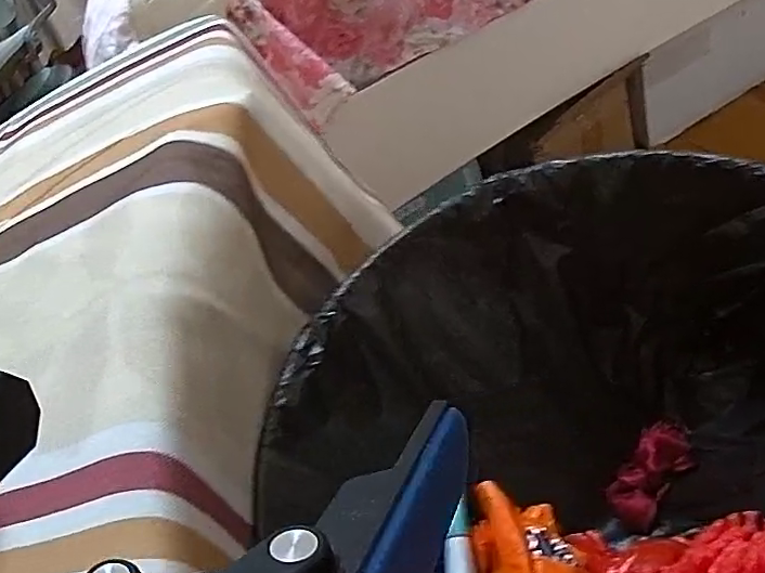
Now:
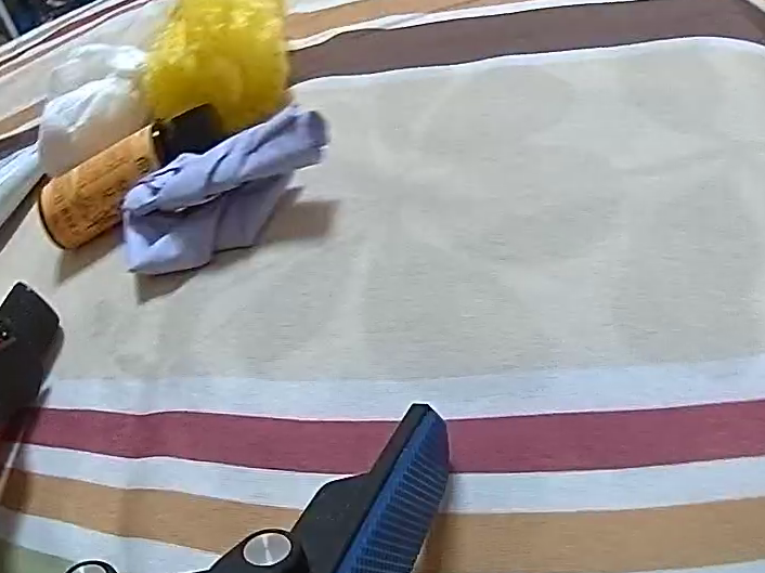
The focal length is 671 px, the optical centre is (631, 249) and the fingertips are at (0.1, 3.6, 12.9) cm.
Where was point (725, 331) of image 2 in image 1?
[80, 422]
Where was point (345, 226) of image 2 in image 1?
out of view
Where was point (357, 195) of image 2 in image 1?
out of view
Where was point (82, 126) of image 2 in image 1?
out of view
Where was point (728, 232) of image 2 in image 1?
[96, 350]
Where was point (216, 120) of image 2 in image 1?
out of view
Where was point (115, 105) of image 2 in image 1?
out of view
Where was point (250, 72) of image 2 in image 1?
out of view
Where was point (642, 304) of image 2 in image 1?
[52, 412]
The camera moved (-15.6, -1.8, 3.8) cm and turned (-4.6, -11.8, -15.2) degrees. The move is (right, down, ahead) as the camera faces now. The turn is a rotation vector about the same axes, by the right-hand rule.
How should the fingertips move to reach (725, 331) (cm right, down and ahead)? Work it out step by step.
Same point in image 1: (80, 422)
Lens distortion: too large to triangulate
Estimated depth ~ 13.7 cm
Right of the camera = (x - centre x) * depth / focal length = (725 - 631) * 13.7 / 671 = 1.9 cm
Down from the camera = (y - centre y) * depth / focal length = (331 - 249) * 13.7 / 671 = 1.7 cm
Offset = (right, down, depth) - fingertips = (1.9, 1.7, 13.7) - (0.1, 3.6, 12.9) = (1.8, -1.9, 0.8) cm
Between the fingers? maybe
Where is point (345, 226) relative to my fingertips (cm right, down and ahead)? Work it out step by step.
Same point in image 1: out of view, so can't triangulate
Estimated depth ~ 16.2 cm
Right of the camera ~ -7.4 cm
Down from the camera ~ -0.6 cm
Offset = (right, down, depth) - fingertips = (-7.4, -0.6, 16.2) - (0.1, 3.6, 12.9) = (-7.5, -4.2, 3.3) cm
Between the fingers? no
